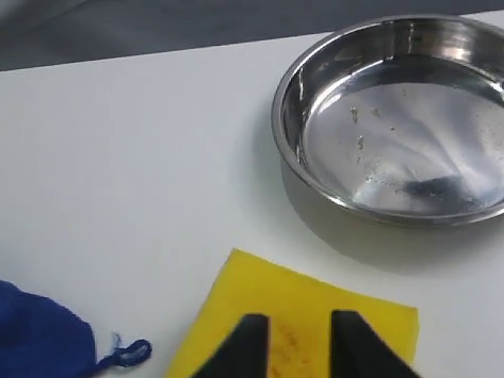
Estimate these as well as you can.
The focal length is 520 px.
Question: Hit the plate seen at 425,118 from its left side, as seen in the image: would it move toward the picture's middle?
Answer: No

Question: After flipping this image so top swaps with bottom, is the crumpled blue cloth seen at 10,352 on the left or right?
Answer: Left

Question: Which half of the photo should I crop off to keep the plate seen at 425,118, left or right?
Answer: Left

